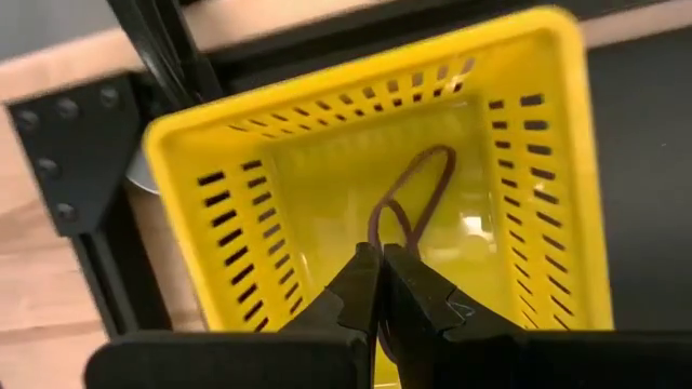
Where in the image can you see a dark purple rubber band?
[416,200]

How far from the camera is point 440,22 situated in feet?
0.403

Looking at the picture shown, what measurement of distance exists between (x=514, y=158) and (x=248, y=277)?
9.7cm

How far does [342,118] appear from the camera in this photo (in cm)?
12.3

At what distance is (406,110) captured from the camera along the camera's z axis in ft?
0.431

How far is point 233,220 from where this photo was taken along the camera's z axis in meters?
0.118

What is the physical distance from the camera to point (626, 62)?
120 millimetres

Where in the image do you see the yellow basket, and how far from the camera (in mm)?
[323,216], 147 mm

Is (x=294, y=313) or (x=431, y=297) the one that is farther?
(x=294, y=313)

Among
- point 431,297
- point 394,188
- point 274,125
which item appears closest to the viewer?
point 431,297

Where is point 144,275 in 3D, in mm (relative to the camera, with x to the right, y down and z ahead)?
(-100, 37, 169)

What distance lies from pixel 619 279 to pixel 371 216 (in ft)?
0.332

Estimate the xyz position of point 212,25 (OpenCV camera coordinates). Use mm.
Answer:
(-54, -69, 138)

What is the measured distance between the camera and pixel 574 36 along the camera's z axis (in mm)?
73

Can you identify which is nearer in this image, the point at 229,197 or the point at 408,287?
the point at 408,287

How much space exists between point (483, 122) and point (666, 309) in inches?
4.12

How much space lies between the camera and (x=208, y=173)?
110mm

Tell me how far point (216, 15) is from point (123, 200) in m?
0.095

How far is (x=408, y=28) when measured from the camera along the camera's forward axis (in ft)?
0.407
